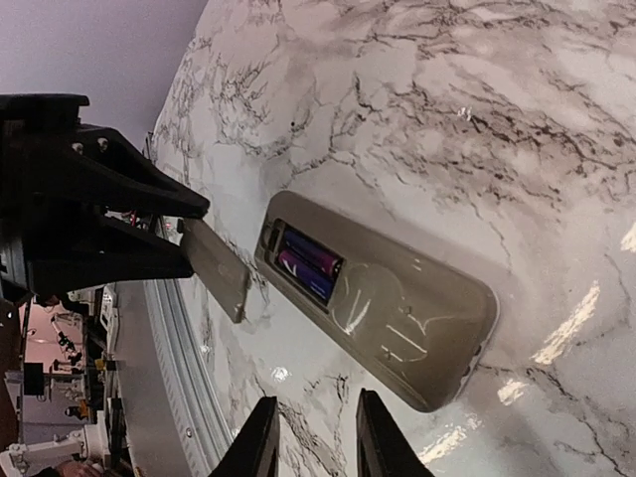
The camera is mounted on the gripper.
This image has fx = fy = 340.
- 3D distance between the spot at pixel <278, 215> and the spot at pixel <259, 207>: 6.2 cm
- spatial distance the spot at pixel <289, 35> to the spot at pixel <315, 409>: 25.8 cm
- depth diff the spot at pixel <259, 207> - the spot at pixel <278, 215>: 5.8 cm
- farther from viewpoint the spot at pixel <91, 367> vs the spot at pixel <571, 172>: the spot at pixel <91, 367>
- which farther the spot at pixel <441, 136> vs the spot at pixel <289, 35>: the spot at pixel <289, 35>
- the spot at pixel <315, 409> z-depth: 16.2 cm
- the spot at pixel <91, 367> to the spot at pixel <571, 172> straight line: 357.8 cm
